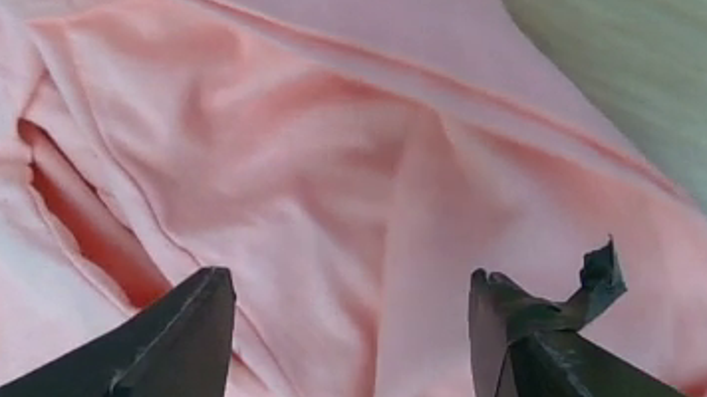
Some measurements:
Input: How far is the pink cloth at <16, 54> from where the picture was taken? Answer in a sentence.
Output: The pink cloth at <16, 54> lies at roughly 221 mm from the camera.
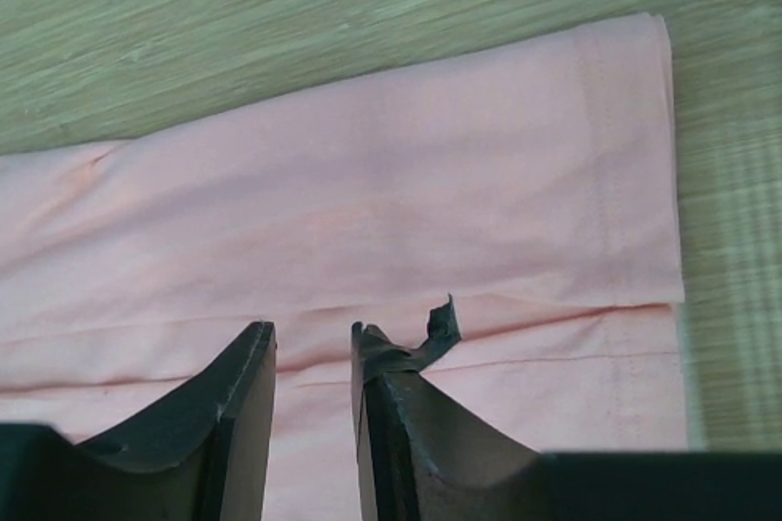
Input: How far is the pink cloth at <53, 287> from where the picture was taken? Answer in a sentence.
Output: The pink cloth at <53, 287> lies at roughly 326 mm from the camera.
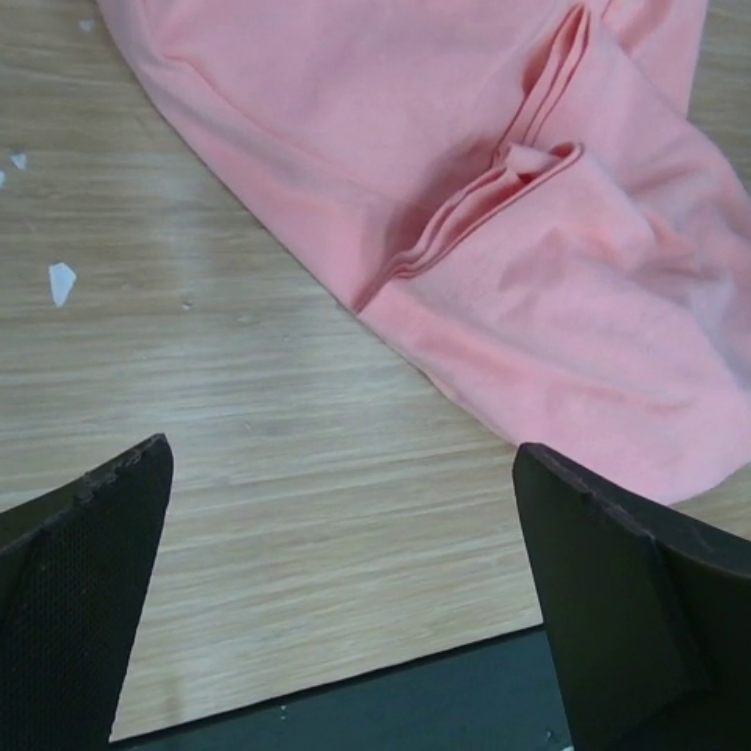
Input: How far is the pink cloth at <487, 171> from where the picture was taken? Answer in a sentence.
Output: The pink cloth at <487, 171> lies at roughly 241 mm from the camera.
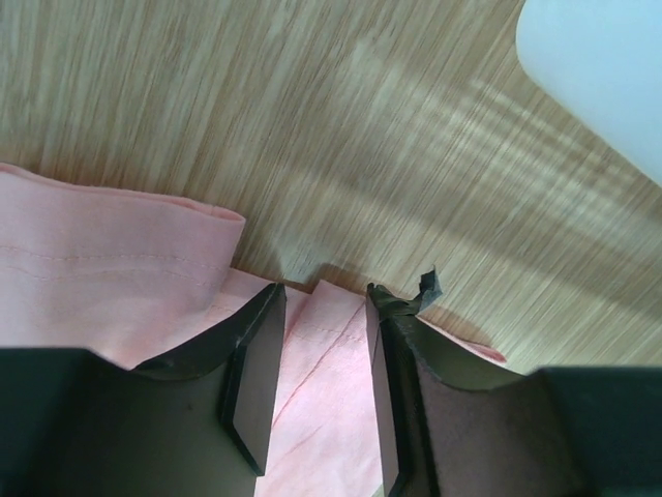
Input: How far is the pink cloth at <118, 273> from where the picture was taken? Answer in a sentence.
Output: The pink cloth at <118, 273> lies at roughly 132 mm from the camera.
